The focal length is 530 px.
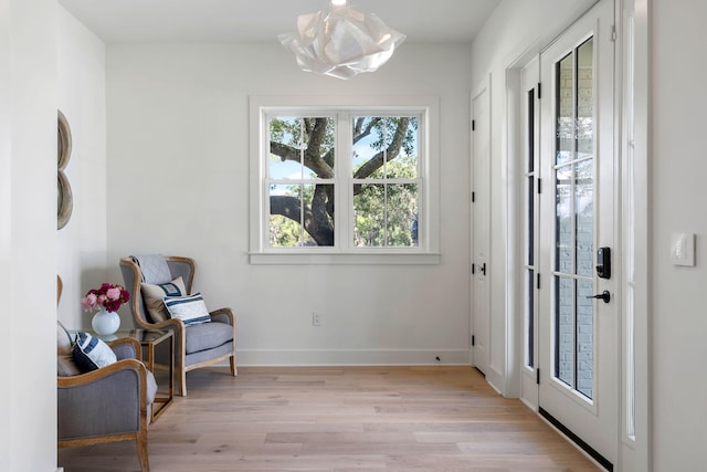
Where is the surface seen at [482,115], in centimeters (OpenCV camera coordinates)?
(106, -99, 434)

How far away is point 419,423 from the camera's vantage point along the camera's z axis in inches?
127

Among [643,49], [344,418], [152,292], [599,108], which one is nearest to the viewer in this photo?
[643,49]

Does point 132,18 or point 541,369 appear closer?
point 541,369

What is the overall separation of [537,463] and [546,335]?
2.78ft

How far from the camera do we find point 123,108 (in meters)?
4.65

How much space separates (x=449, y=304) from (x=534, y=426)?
1.65 meters

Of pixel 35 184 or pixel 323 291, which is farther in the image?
pixel 323 291

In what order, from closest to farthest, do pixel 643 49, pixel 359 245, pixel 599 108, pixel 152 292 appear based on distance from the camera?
pixel 643 49 → pixel 599 108 → pixel 152 292 → pixel 359 245

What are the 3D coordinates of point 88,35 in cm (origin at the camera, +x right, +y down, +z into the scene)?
(-218, -165, 434)

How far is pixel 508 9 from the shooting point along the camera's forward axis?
3.70m

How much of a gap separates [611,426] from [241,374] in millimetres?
2913

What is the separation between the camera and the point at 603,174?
2.58m

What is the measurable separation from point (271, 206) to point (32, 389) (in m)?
2.89

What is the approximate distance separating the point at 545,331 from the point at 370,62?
193 cm

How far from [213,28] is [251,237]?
1772 millimetres

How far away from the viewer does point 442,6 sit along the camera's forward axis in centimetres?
395

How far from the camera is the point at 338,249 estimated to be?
4785mm

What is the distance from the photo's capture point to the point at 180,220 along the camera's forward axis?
467 centimetres

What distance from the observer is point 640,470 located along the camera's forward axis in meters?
2.03

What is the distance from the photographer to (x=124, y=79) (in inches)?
183

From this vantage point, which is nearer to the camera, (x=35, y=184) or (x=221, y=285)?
(x=35, y=184)

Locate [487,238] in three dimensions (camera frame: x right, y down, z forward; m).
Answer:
(1.07, 0.02, 4.18)
